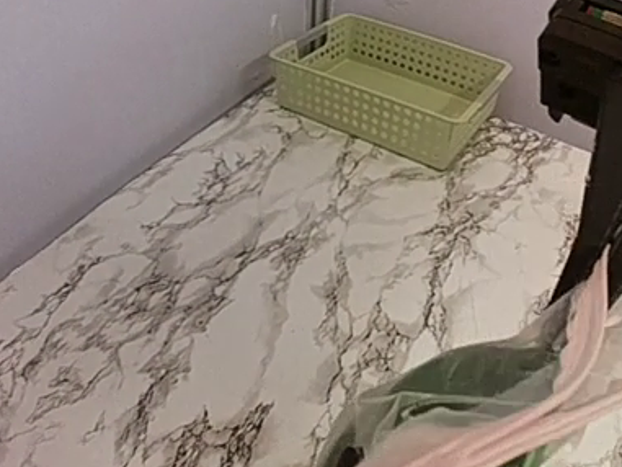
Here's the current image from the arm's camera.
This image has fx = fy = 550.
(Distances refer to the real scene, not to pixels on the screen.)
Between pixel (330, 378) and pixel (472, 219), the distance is 10.4 inches.
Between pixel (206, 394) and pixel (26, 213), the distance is 11.4 inches.
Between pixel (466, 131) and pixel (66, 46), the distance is 19.5 inches.
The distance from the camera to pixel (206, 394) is 18.2 inches.
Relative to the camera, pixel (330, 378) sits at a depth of 18.7 inches.
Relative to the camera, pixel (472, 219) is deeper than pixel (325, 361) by 5.2 inches.
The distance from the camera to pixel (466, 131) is 26.9 inches.
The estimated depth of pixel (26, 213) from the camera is 22.0 inches.
